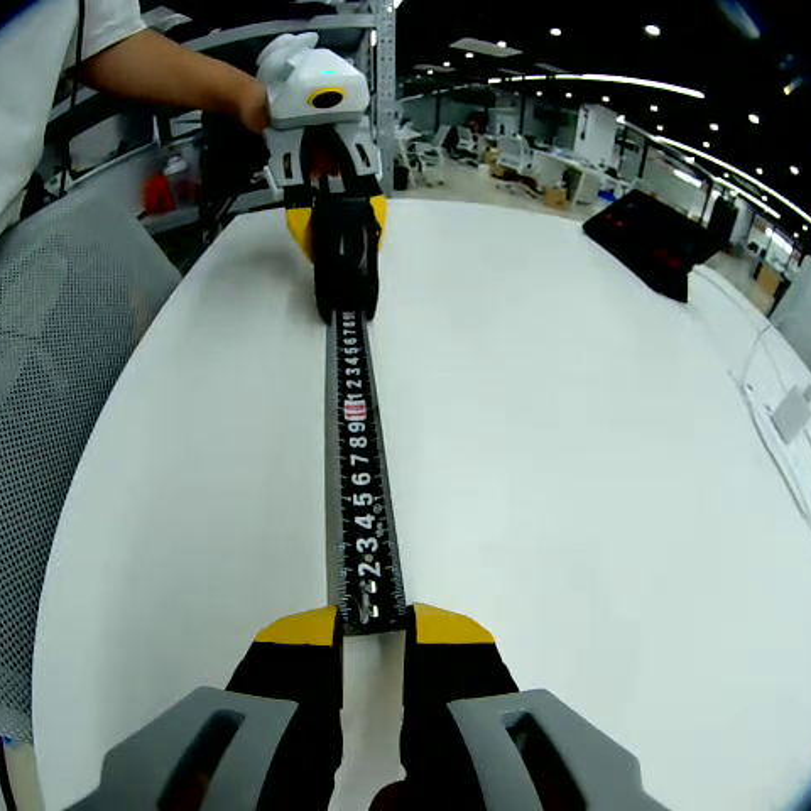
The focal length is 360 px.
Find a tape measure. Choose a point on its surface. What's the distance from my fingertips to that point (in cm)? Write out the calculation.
Where the fingertips would meet: at (385, 592), depth ≈ 12.5 cm
Tape measure: at (367, 582), depth ≈ 12.2 cm
Ahead = object depth - fingertip depth = 12.2 - 12.5 = -0.3 cm
Right of the fingertips ≈ -0.7 cm
Down from the fingertips ≈ -0.6 cm
Distance = √(ahead² + right² + down²) = √((-0.3)² + (-0.7)² + (-0.6)²) = 1.0 cm
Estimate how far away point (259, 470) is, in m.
0.168
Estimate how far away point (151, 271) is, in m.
0.296
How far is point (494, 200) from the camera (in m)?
2.863
